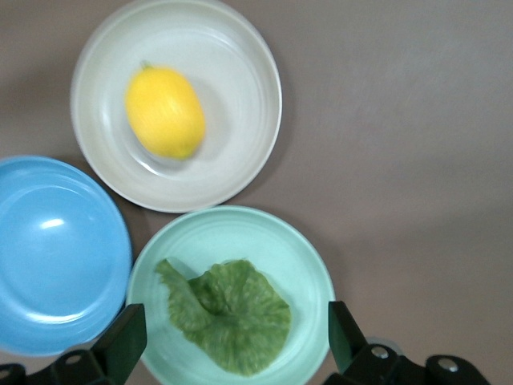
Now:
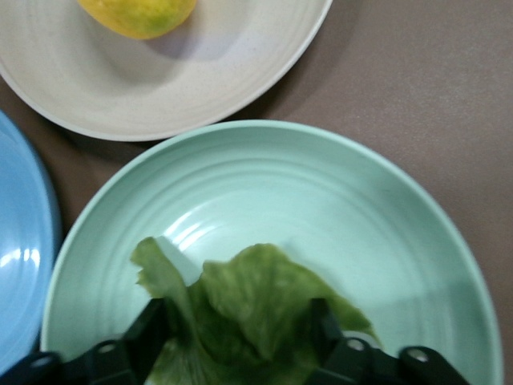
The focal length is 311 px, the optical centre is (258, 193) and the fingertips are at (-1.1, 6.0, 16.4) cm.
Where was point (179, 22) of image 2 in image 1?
[194, 147]
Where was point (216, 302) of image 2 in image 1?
[214, 284]
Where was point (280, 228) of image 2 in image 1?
[248, 253]
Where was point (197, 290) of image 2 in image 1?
[203, 279]
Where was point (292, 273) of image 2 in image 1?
[255, 276]
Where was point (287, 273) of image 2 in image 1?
[253, 276]
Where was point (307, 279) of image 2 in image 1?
[262, 281]
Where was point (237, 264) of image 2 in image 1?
[229, 267]
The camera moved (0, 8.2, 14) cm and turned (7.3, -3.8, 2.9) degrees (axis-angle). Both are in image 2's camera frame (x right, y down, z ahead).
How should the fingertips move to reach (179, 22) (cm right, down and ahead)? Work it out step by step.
In image 1: (194, 147)
Lens distortion: small
With the camera's turn undone = (194, 147) rotated by (-7.3, 3.8, -2.9) degrees = (215, 190)
Disparity in y = 190 - 22 = 168 px
Pixels from centre = 190 - 193 = -3 px
Depth = (focal length × move down - pixels from centre × move ahead) / disparity = (311 × 8.2 - (-3) × 14) / 168 = (2550.2 - (-42)) / 168 = 2592.2 / 168 = 15.4 cm
Right of the camera ≈ -4.0 cm
Down from the camera ≈ -8.6 cm
From the fingertips = (right, down, depth) - fingertips = (-4.0, -8.6, 15.4) - (-1.1, 6.0, 16.4) = (-2.9, -14.6, -1.0) cm
Would closing now pinch that exact spot? no
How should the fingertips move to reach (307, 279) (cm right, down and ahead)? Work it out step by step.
In image 1: (262, 281)
Lens distortion: small
With the camera's turn undone = (262, 281) rotated by (-7.3, 3.8, -2.9) degrees = (289, 325)
Disparity in y = 325 - 279 = 46 px
Pixels from centre = 325 - 193 = 132 px
Depth = (focal length × move down - pixels from centre × move ahead) / disparity = (311 × 8.2 - 132 × 14) / 46 = (2550.2 - 1848) / 46 = 702.2 / 46 = 15.3 cm
Right of the camera = (x - centre x) × depth / focal length = (307 - 258) × 15.3 / 311 = 2.4 cm
Down from the camera = (y - centre y) × depth / focal length = (279 - 193) × 15.3 / 311 = 4.2 cm
From the fingertips = (right, down, depth) - fingertips = (2.4, 4.2, 15.3) - (-1.1, 6.0, 16.4) = (3.5, -1.8, -1.1) cm
Would closing now pinch that exact spot? no
